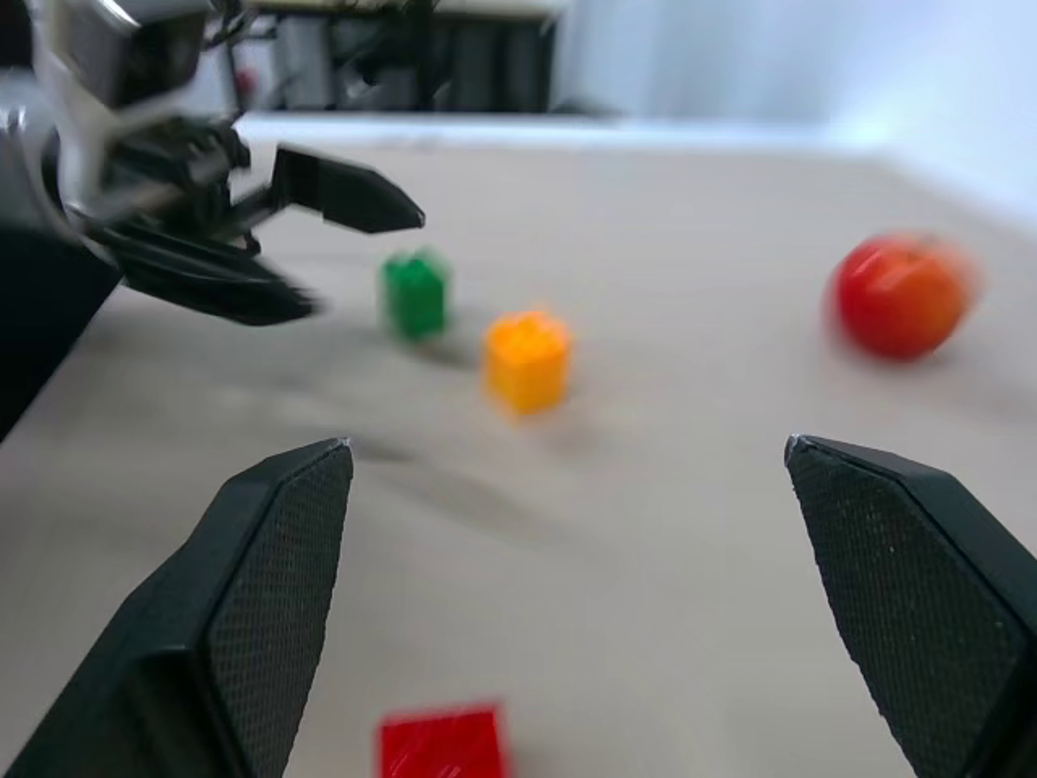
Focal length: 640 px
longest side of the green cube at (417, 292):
5 cm
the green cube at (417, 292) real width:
4 cm
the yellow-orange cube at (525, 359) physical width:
4 cm
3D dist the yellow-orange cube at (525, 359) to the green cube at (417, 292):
9 cm
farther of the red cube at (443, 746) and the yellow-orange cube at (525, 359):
The yellow-orange cube
